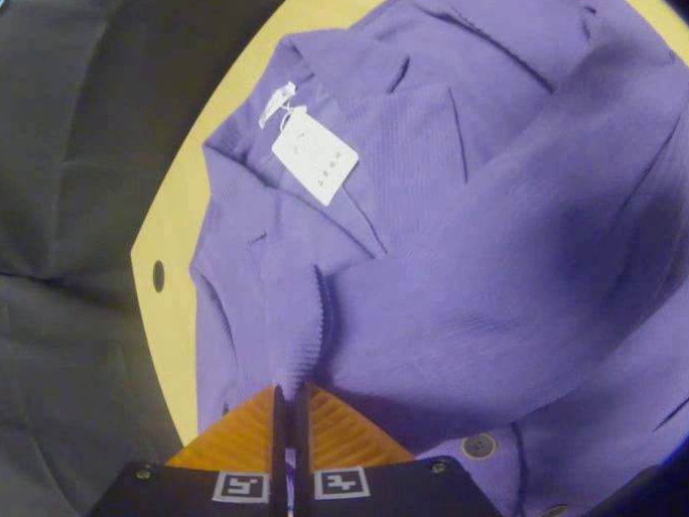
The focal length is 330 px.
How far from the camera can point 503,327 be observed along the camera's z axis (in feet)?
0.40

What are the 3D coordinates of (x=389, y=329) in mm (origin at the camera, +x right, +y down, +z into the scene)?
(22, 37, 148)

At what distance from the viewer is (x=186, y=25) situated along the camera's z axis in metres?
0.26

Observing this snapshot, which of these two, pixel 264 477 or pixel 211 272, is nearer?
pixel 264 477

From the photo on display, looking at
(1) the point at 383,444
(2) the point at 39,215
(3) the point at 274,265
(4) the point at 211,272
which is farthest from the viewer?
(2) the point at 39,215

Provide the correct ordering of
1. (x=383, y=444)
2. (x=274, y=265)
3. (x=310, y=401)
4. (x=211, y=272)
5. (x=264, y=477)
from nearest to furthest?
(x=264, y=477)
(x=383, y=444)
(x=310, y=401)
(x=274, y=265)
(x=211, y=272)

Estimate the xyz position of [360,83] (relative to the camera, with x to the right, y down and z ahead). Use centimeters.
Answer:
(1.7, -14.0, 19.9)

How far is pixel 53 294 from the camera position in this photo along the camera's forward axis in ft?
2.13

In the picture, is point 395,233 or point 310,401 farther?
point 395,233

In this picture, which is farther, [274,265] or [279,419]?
[274,265]

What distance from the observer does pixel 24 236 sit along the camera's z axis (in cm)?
46.3

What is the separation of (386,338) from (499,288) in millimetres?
57

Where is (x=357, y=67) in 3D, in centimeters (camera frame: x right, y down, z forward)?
(1.6, -15.7, 19.8)

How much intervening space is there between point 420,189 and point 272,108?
17.7cm

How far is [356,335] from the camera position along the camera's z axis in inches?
6.06

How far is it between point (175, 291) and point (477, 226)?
0.40 metres

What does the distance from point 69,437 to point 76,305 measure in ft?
1.59

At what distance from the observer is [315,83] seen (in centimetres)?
23.0

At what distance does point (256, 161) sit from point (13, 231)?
0.67 meters

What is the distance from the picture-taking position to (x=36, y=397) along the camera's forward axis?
487 millimetres

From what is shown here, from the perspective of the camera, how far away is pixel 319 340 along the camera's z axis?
15.1 cm

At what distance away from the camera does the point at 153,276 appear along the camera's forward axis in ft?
1.53

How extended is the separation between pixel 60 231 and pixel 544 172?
81.1 centimetres
